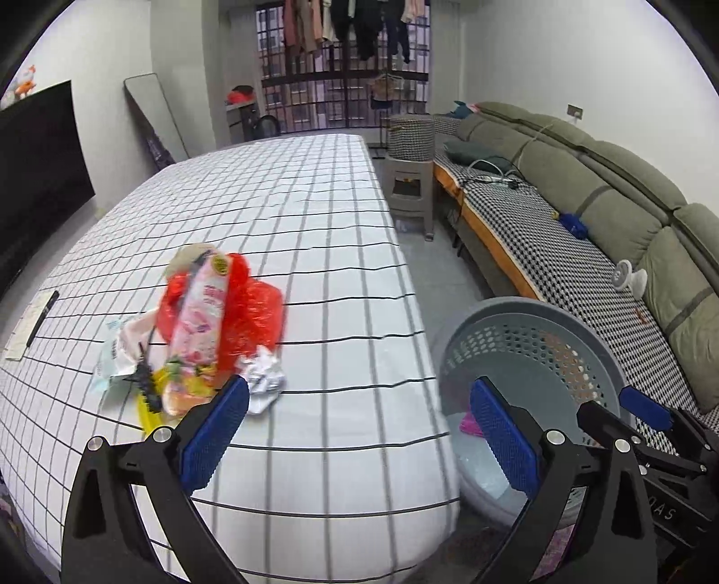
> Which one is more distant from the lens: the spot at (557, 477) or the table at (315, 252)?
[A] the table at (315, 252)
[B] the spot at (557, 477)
A
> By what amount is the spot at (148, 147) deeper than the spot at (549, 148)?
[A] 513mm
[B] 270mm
B
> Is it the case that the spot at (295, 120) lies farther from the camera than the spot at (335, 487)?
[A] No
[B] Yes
B
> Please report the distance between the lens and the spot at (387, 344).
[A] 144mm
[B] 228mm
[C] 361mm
B
